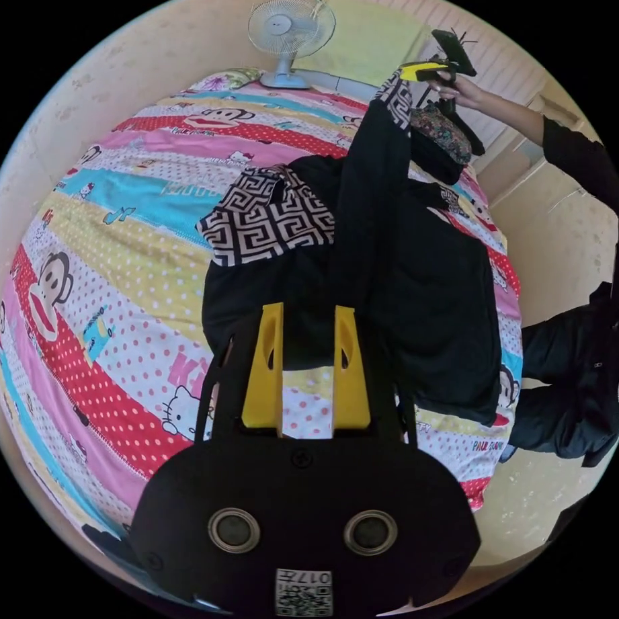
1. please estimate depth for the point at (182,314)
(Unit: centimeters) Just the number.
19.4
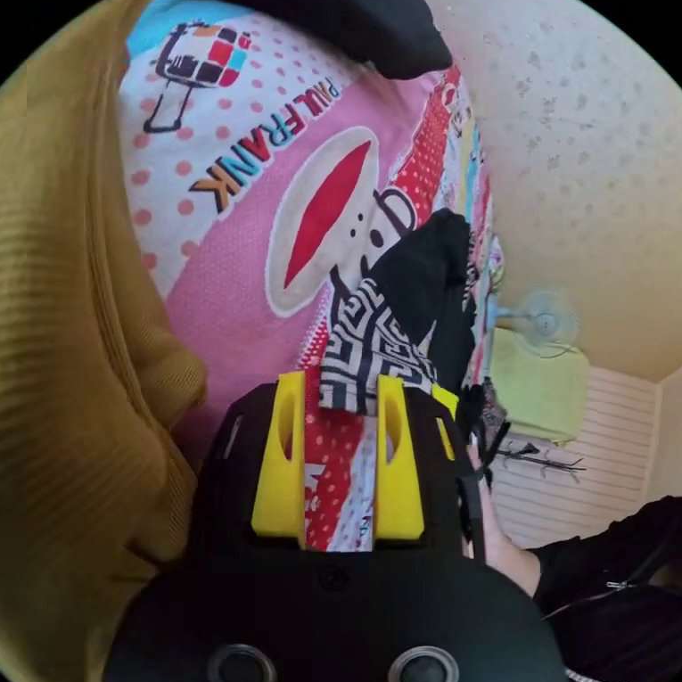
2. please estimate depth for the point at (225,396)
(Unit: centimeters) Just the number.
12.4
